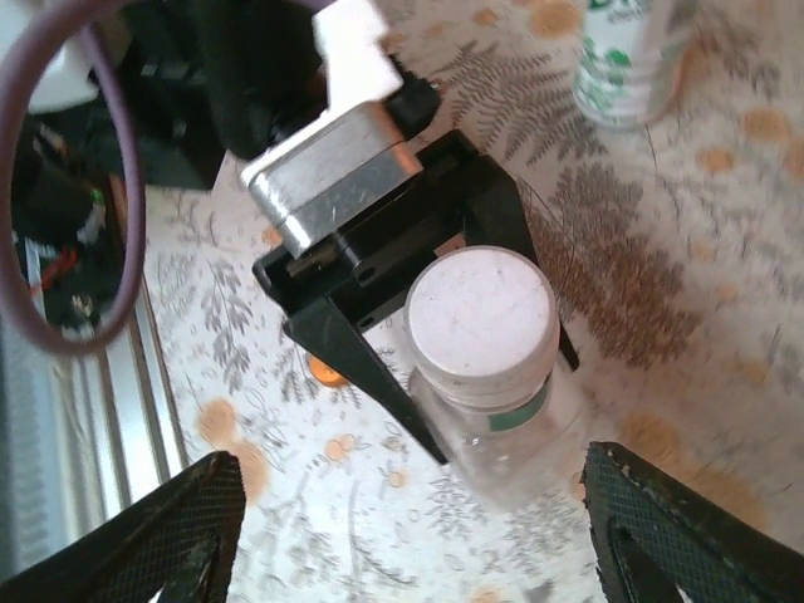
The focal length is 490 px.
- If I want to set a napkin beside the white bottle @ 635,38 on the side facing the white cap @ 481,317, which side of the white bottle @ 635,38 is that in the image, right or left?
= left
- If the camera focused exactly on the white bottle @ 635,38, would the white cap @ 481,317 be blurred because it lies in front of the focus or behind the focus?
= in front of the focus
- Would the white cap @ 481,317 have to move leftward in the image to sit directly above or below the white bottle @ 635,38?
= no
